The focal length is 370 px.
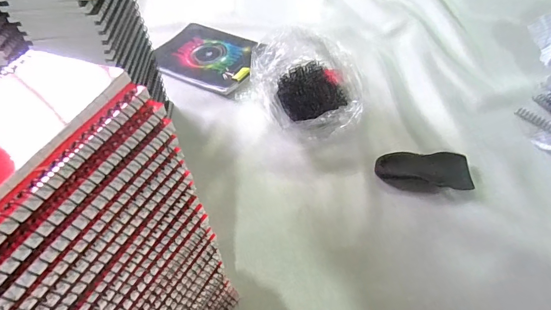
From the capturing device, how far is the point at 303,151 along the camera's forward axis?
53.5 cm

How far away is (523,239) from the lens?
41.4 cm

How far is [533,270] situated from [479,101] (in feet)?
0.878

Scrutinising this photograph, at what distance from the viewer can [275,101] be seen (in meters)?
0.529

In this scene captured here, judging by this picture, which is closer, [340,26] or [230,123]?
[230,123]

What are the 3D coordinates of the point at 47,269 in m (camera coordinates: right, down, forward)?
(-0.105, 0.053, 0.169)

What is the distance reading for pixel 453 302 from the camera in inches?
15.00

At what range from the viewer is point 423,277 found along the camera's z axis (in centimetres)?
40.2

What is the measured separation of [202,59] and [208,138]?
20.5cm

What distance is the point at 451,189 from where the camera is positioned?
0.461 metres

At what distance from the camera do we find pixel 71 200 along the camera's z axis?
0.172 metres

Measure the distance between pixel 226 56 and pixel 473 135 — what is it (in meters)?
0.438

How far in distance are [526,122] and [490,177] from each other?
0.433 ft

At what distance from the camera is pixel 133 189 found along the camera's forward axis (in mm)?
204

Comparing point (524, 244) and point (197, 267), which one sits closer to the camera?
point (197, 267)

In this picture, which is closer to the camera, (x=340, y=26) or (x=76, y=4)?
(x=76, y=4)

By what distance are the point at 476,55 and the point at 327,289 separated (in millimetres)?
521

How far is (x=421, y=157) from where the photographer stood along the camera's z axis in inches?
18.83

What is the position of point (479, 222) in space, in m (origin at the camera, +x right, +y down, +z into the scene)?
(0.241, 0.079, 0.432)

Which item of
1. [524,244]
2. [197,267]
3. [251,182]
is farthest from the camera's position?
[251,182]

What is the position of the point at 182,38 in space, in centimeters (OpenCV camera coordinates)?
(-19.0, -23.7, 74.2)

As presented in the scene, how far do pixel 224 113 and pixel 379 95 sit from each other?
257 millimetres

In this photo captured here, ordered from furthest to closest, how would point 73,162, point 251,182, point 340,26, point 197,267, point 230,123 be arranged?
point 340,26 > point 230,123 > point 251,182 > point 197,267 > point 73,162
